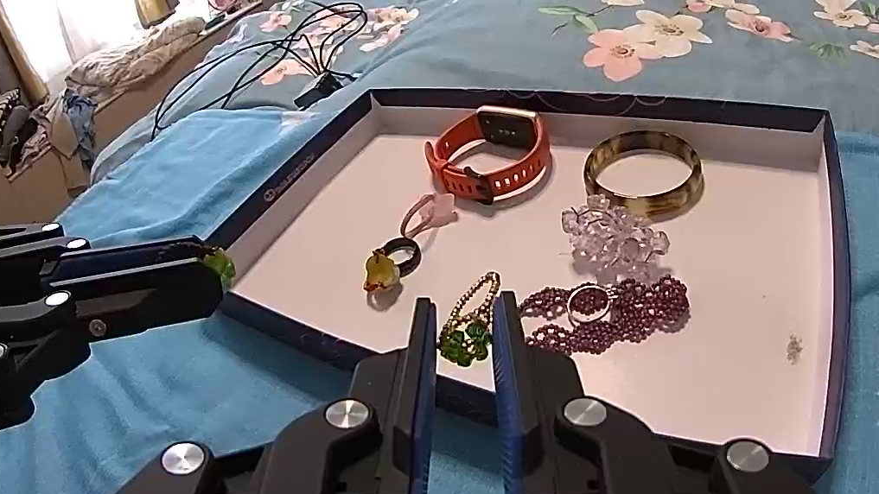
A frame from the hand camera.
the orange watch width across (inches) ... 2.6
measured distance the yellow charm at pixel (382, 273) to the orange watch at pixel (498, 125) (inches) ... 4.6
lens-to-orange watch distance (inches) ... 12.3
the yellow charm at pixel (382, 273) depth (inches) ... 9.7
